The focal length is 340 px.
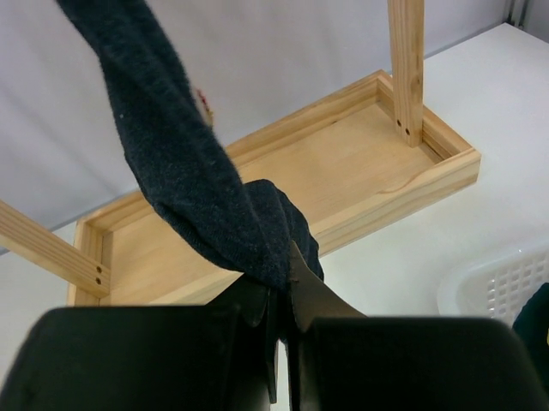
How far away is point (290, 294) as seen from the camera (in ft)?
0.290

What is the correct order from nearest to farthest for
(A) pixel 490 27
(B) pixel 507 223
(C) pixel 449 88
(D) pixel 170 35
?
(B) pixel 507 223, (D) pixel 170 35, (C) pixel 449 88, (A) pixel 490 27

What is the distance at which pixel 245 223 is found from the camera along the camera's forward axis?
0.312 ft

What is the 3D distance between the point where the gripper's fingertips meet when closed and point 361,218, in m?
0.273

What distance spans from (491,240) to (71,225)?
2.300 ft

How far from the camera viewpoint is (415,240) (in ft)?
1.329

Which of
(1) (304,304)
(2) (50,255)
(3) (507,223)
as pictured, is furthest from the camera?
(2) (50,255)

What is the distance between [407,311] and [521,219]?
17.0cm

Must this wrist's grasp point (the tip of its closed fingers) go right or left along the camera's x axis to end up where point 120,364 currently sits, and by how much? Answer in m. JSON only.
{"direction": "left", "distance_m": 0.016}

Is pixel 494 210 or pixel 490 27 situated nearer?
pixel 494 210

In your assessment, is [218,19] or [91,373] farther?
[218,19]

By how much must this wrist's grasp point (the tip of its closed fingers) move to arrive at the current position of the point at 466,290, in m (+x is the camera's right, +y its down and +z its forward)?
(0.150, 0.049, 0.118)

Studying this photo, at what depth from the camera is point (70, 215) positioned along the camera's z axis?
68.8 cm

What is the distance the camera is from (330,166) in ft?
1.688

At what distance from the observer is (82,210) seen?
688 mm

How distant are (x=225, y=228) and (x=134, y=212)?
1.764 ft

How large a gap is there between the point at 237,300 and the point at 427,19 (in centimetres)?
67.6

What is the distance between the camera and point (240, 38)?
528mm

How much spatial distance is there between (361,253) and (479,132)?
249mm

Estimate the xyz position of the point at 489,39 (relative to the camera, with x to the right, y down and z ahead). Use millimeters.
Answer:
(369, -292, 580)

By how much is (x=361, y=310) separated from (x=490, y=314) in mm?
127

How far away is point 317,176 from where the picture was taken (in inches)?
20.12

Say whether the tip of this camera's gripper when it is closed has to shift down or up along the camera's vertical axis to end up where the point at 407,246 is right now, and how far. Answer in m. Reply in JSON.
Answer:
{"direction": "down", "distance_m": 0.029}

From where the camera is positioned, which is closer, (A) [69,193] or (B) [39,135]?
(B) [39,135]

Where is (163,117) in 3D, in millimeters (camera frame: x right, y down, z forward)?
(-27, -20, 77)

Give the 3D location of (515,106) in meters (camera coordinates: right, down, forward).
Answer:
(0.340, -0.143, 0.476)

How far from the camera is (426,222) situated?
1.359ft
